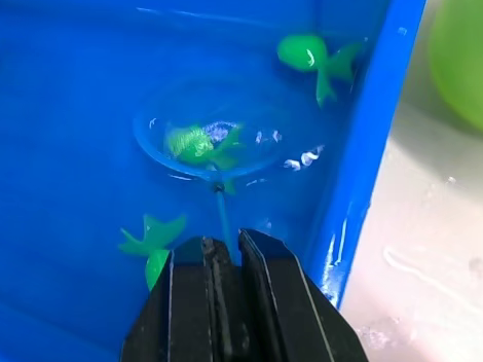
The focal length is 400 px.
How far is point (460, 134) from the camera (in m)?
0.198
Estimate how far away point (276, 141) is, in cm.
18.2
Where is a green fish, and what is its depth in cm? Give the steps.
Pixel: (304, 52)
Opposite edges: (289, 65), (352, 77)
Size in pixels = √((352 - 289)² + (77 - 65)²) = 64 px
Real size ≈ 3.1 cm
Depth = focal length · real size / size in pixels = 400 · 3.1 / 64 = 19.4 cm
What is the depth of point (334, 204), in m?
0.101
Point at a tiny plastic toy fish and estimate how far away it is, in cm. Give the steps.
Pixel: (190, 144)
Opposite edges: (169, 148), (239, 148)
Size in pixels = 239 - 169 = 70 px
Real size ≈ 3.3 cm
Depth = focal length · real size / size in pixels = 400 · 3.3 / 70 = 18.9 cm
